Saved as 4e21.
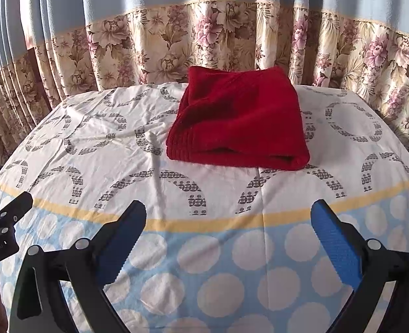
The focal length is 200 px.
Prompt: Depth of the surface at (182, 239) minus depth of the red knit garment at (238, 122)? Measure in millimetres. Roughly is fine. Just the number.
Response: -57

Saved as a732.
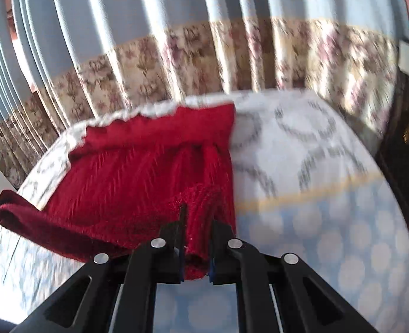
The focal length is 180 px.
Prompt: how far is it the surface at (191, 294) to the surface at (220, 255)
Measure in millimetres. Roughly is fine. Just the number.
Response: 149

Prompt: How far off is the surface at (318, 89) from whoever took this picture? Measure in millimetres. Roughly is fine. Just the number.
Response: 510

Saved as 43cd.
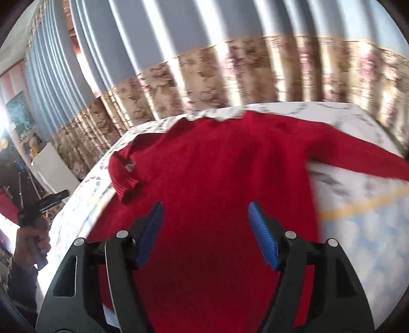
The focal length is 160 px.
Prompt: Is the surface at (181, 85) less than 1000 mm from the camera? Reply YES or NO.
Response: YES.

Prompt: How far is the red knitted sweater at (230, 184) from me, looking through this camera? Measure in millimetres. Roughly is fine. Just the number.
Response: 250

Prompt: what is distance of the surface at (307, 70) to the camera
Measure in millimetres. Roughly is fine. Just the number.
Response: 412

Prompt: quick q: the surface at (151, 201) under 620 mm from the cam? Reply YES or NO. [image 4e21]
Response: YES.

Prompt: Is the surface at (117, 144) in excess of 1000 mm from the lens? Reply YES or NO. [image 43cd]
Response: NO.

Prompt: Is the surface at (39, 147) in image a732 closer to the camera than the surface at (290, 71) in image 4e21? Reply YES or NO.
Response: NO.

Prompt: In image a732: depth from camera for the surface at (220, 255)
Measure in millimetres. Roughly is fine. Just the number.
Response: 73

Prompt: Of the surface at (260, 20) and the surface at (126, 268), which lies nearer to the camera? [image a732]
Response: surface at (126, 268)

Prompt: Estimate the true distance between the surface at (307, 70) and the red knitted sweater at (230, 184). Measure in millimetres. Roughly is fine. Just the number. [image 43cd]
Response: 531

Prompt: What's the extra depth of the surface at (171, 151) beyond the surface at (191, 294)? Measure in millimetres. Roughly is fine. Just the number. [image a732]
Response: 170

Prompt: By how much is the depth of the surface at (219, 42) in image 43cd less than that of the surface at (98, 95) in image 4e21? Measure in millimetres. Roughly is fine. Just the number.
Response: 99

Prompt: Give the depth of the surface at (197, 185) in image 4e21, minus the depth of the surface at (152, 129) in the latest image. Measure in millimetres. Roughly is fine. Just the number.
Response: -313

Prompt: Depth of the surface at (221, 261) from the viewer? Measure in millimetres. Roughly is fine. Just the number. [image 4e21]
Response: 202

